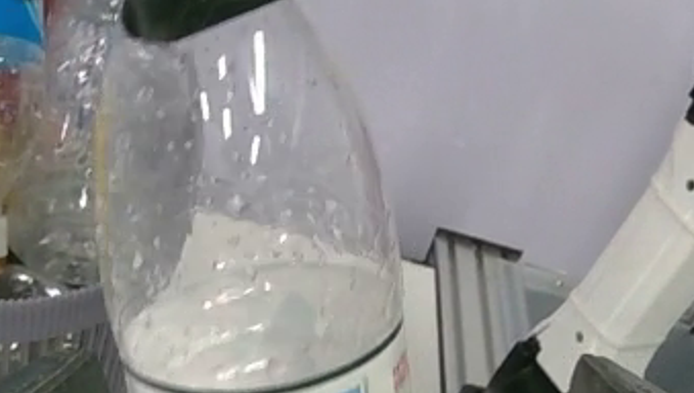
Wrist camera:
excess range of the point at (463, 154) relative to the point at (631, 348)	0.34m
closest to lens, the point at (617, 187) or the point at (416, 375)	the point at (416, 375)
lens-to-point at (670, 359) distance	0.87m
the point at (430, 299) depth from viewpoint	0.84m
